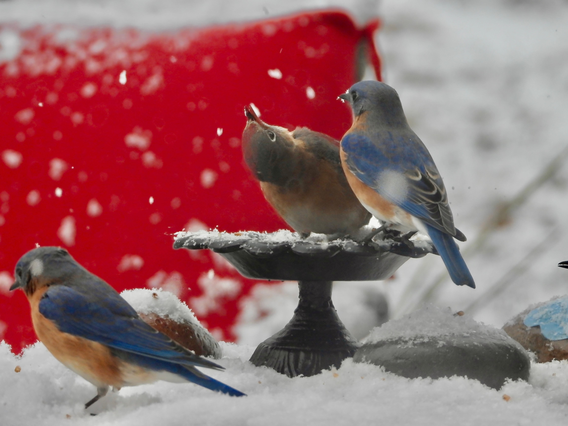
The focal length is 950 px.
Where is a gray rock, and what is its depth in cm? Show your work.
Position in the image: (450, 357)
Edges: (355, 354), (529, 362)
Size in the image = √((529 - 355)² + (362 - 354)²) = 174 px
Real size ≈ 10.4 cm
Distance from the camera = focal length × real size / size in the image = 950 × 10.4 / 174 = 56.8 cm
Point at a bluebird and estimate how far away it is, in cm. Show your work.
Position in the image: (100, 329)
Edges: (16, 271), (241, 395)
Size in the image = √((241 - 16)² + (395 - 271)²) = 257 px
Real size ≈ 13.5 cm
Distance from the camera = focal length × real size / size in the image = 950 × 13.5 / 257 = 49.9 cm
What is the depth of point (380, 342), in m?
0.588
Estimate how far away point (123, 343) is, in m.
0.492
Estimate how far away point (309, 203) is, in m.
0.574
